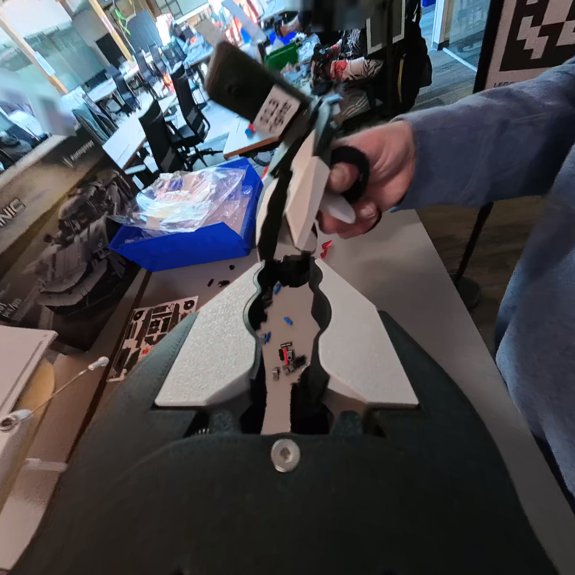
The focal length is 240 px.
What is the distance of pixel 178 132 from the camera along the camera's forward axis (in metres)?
2.724

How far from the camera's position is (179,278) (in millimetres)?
531

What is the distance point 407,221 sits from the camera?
16.35 inches

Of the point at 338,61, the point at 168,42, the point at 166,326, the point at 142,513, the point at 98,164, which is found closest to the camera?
the point at 142,513

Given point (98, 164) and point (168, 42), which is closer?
point (98, 164)

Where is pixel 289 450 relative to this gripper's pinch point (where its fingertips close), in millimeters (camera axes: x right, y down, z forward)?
(0, 50, -100)

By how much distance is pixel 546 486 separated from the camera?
20.5 cm

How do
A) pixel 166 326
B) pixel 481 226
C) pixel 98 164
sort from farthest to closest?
pixel 481 226 > pixel 98 164 > pixel 166 326

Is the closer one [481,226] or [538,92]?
[538,92]

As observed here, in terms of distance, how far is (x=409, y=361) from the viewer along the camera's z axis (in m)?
0.073

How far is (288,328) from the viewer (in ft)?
1.227

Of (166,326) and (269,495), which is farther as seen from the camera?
(166,326)

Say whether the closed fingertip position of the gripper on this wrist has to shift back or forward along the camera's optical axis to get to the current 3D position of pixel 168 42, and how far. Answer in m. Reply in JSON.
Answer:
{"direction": "forward", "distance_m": 4.513}

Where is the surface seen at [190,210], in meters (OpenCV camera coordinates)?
(-0.185, -0.146, 0.461)

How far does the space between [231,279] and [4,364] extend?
12.03 inches

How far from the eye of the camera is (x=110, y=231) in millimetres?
533

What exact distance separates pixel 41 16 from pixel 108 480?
7667 millimetres

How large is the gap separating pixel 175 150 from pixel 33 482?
2.691 m

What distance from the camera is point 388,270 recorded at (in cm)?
37.3

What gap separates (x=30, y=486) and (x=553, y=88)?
2.666 feet

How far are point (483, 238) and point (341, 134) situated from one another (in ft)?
4.555

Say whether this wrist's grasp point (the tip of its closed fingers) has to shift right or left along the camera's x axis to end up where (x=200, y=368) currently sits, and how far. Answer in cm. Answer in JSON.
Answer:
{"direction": "left", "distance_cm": 2.6}

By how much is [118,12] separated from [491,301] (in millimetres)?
7372

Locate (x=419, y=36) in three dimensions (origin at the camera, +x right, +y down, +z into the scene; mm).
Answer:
(833, -1582, 1523)

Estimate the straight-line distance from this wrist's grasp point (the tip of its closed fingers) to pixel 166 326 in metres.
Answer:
0.394

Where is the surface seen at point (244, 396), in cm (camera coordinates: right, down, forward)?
(-1.3, 3.2, 7.1)

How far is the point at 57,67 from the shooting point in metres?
4.514
